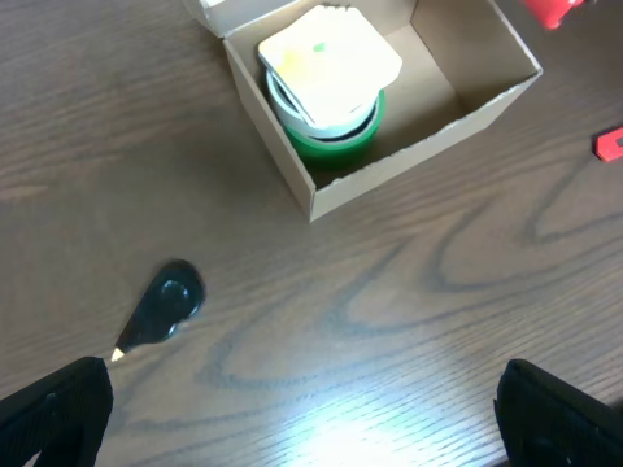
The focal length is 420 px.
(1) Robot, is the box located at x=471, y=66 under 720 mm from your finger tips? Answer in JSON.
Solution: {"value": true}
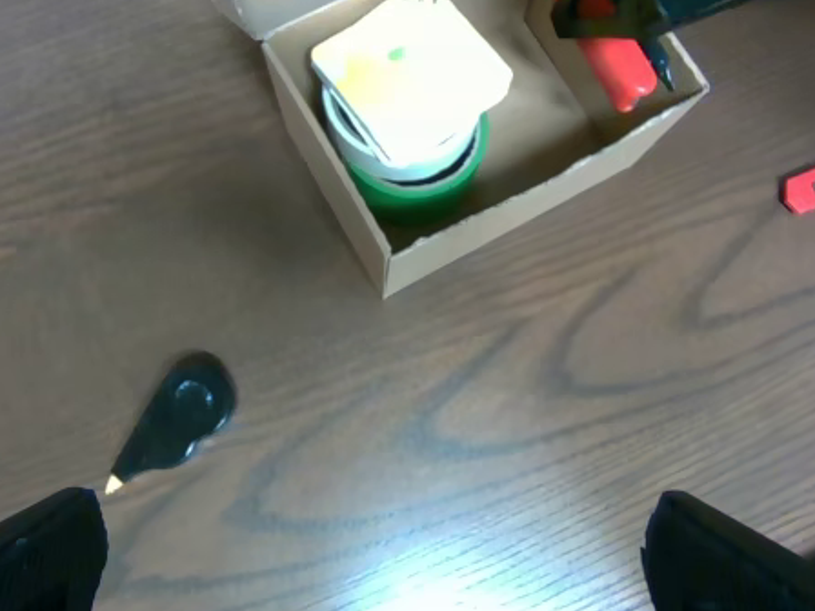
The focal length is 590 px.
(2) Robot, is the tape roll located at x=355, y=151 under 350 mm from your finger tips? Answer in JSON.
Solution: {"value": true}
